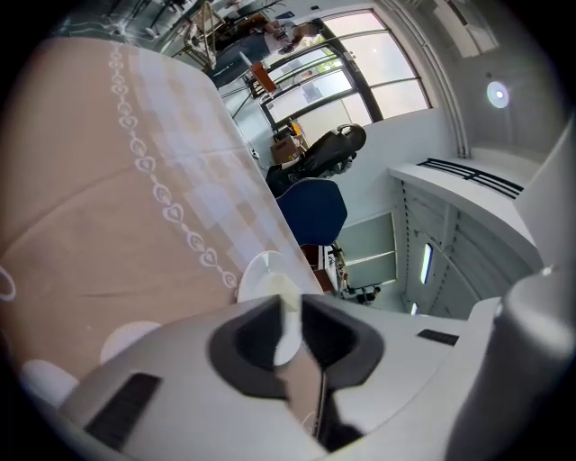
(1) Tell me how far into the scene the plate sits, measured from the camera. Tell me briefly.
Solution: The range from the camera to the plate is 0.16 m.
